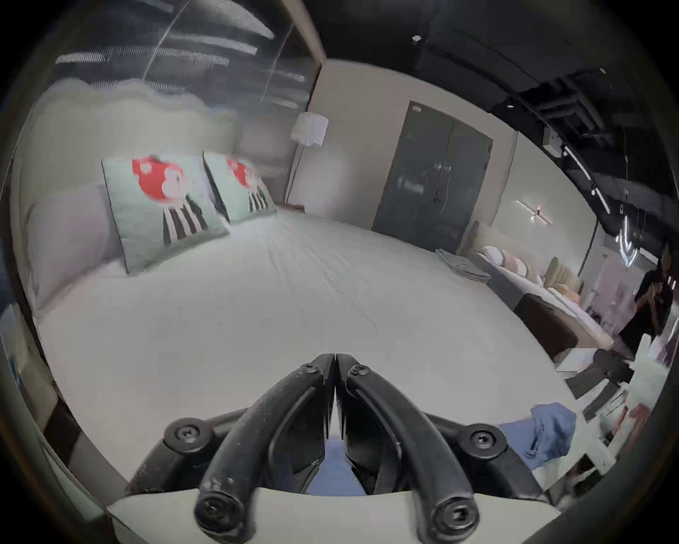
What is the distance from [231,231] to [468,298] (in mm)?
1046

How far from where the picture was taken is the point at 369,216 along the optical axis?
2.836 metres

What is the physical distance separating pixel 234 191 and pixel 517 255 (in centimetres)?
380.1

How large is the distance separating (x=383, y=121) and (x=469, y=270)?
2.406 metres

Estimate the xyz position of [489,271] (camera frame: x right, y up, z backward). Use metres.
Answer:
(1.931, 0.008, -2.144)

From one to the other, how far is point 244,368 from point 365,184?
280.3 centimetres

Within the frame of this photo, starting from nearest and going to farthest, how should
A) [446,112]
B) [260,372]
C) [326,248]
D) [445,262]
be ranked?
1. [260,372]
2. [326,248]
3. [445,262]
4. [446,112]

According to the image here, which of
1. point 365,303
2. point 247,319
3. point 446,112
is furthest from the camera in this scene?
point 446,112

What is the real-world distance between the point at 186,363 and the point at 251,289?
0.243 meters

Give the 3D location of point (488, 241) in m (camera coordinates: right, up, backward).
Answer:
(2.256, 0.461, -2.490)

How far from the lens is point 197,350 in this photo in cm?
25.9

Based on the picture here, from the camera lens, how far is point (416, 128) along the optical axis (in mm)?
2240

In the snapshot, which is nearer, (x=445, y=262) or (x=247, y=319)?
(x=247, y=319)

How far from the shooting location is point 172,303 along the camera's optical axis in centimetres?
31.8

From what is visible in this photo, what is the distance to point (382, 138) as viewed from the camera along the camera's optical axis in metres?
2.365

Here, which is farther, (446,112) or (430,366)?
(446,112)

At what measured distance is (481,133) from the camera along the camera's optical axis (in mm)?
2077

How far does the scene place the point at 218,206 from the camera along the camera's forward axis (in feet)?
2.733

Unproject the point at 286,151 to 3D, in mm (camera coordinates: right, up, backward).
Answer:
(-677, 1533, -2213)

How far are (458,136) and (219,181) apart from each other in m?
3.124

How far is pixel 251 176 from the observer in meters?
0.950

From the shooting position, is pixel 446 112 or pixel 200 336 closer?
pixel 200 336

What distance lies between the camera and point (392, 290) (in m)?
0.639
